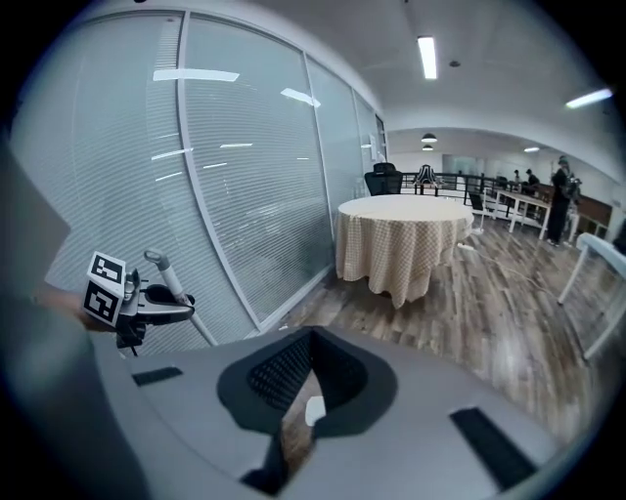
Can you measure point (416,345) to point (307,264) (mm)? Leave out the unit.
1080
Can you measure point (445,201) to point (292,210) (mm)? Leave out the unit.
1224
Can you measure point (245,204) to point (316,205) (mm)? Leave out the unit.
693
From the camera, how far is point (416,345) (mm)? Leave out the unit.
750
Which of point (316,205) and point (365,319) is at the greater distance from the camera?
point (316,205)
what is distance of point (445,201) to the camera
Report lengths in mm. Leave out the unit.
907
